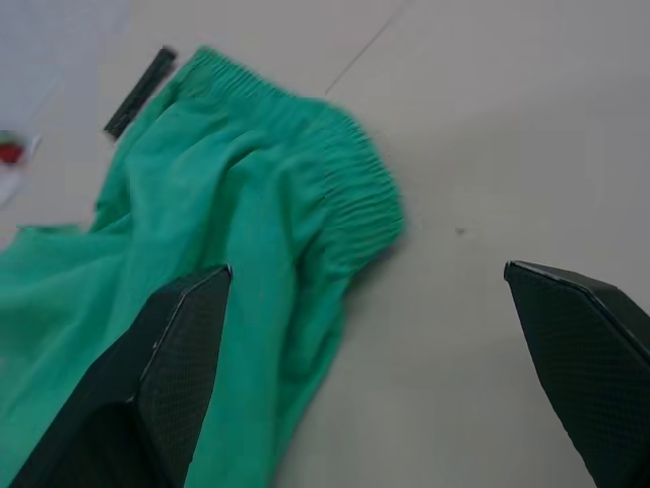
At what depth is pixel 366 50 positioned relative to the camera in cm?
23.0

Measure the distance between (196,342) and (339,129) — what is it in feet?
0.424

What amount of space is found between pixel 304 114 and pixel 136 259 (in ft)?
0.327

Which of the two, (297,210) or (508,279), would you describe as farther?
(297,210)

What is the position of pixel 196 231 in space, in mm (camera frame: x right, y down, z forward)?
(-48, -4, 148)

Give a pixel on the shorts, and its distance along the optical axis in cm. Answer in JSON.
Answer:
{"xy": [254, 202], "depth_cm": 15.6}

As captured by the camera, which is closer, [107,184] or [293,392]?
[293,392]

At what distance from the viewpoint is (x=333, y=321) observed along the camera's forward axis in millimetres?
153

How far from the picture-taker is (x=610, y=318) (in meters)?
0.065

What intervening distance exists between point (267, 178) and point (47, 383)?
132 mm

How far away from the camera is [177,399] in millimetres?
65

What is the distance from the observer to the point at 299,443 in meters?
0.146

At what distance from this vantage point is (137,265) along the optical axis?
15.6 cm

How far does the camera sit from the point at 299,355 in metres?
0.149

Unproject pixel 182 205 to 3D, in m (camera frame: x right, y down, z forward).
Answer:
(-0.054, -0.014, 0.151)

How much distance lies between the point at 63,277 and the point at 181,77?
0.126 m

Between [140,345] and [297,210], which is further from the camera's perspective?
[297,210]

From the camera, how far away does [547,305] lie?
82 millimetres
